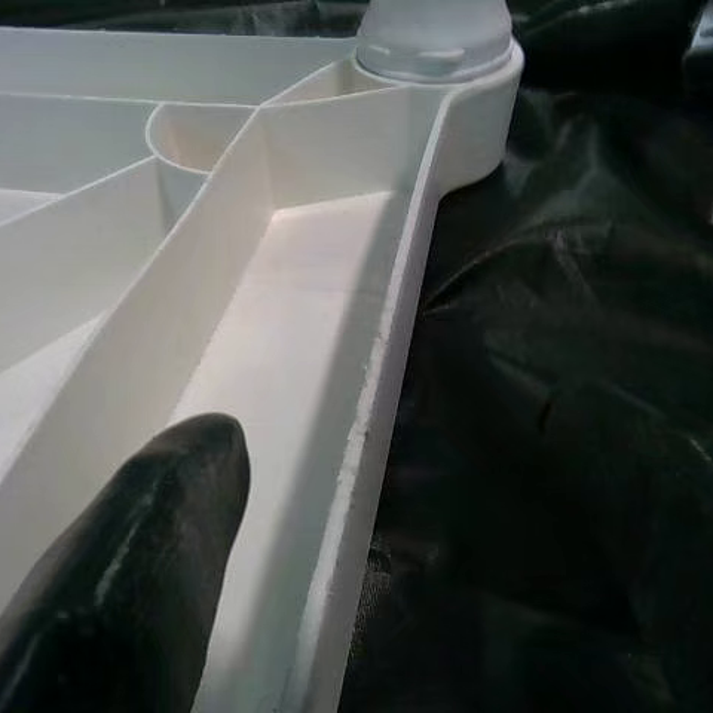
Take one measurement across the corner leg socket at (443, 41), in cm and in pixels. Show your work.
Real span ≈ 6.2 cm
Edge pixels: (357, 41), (516, 41)
Span in pixels = 516 − 357 = 159 px
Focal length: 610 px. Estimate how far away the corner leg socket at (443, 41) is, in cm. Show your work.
Depth = focal length × real span ÷ span in pixels = 610 × 6.2 ÷ 159 = 23.8 cm
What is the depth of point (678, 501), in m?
0.073
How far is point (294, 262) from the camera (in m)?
0.215
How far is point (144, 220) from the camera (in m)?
0.211
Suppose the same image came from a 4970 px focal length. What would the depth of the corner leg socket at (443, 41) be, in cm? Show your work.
Depth = focal length × real span ÷ span in pixels = 4970 × 6.2 ÷ 159 = 193.8 cm
